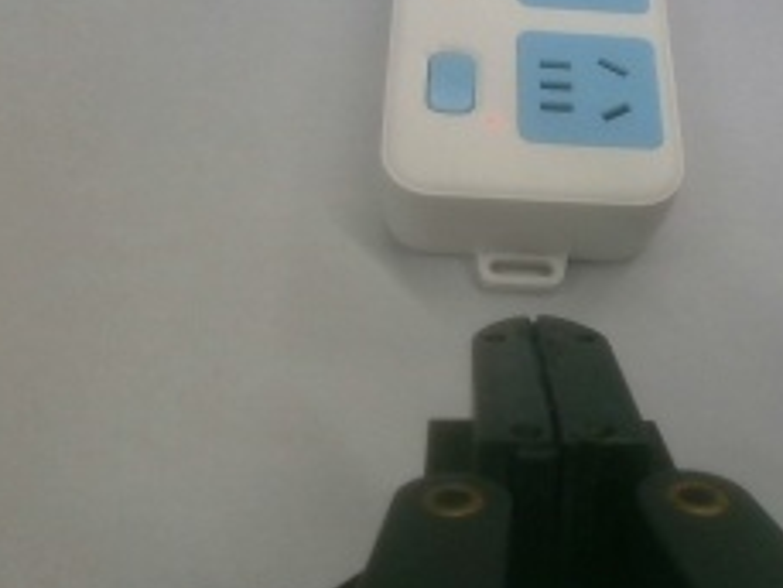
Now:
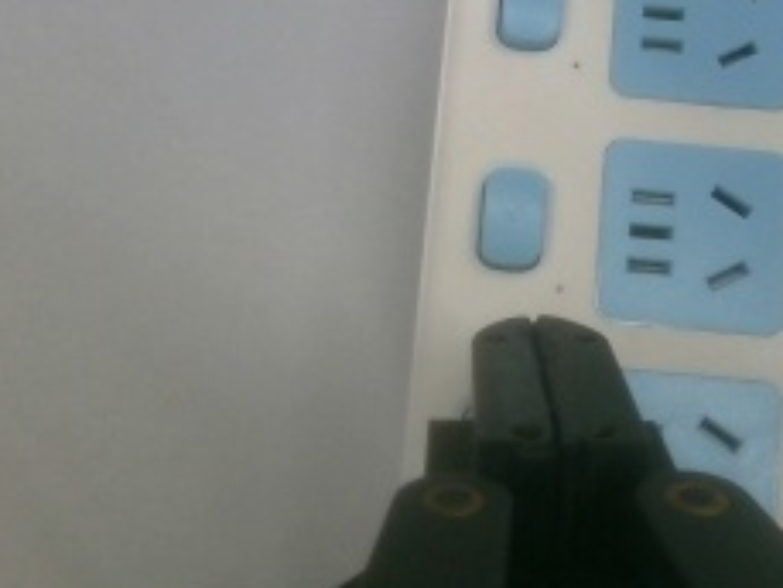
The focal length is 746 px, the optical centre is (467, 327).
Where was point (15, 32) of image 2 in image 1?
out of view
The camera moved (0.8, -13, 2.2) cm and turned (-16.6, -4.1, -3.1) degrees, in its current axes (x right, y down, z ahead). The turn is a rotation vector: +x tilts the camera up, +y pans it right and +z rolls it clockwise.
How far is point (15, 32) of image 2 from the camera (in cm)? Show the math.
In image 1: out of view, so can't triangulate
Depth: about 17.0 cm
